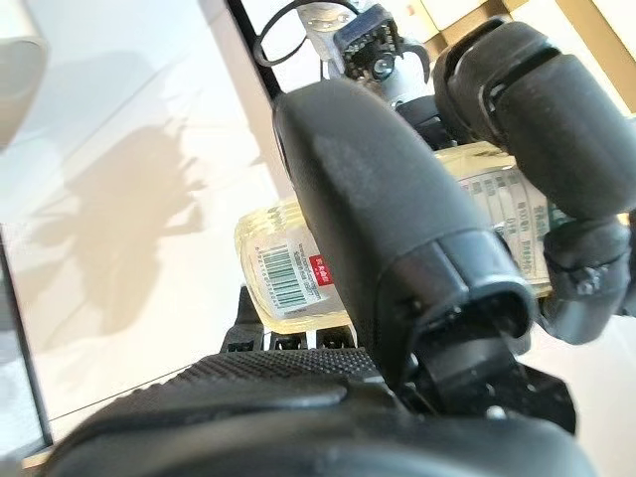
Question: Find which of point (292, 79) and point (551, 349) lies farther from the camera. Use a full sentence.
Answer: Of point (292, 79) and point (551, 349), the one sitting further away is point (292, 79).

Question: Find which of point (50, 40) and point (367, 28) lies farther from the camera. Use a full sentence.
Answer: Of point (50, 40) and point (367, 28), the one sitting further away is point (50, 40).

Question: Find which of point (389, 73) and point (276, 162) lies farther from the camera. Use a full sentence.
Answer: Of point (389, 73) and point (276, 162), the one sitting further away is point (276, 162).

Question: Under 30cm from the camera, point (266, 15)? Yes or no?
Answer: No

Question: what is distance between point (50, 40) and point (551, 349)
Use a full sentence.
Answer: The vector from point (50, 40) to point (551, 349) has a length of 98.6cm.

